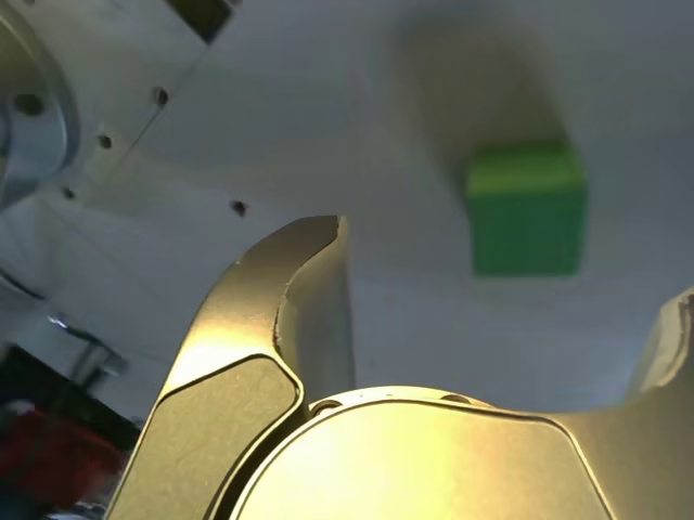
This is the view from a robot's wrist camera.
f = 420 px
Is the green cube at column 526, row 209 more distant from the camera than 34 cm? No.
Give me the depth of point column 600, row 21. 14.6 cm.
does point column 88, row 283 sit closer to the lens than point column 541, row 192 does No.
Depth check: which is nearer the camera, point column 225, row 356 or point column 488, row 231? Point column 225, row 356.
Tell me which of point column 258, row 137 and point column 357, row 85 is more distant from the lens. Point column 258, row 137.
Give the 3D distance separating the green cube at column 526, row 209 and point column 600, row 21. 6.9 cm.
So how far is point column 357, row 85 from point column 488, row 231? 8.4 cm.
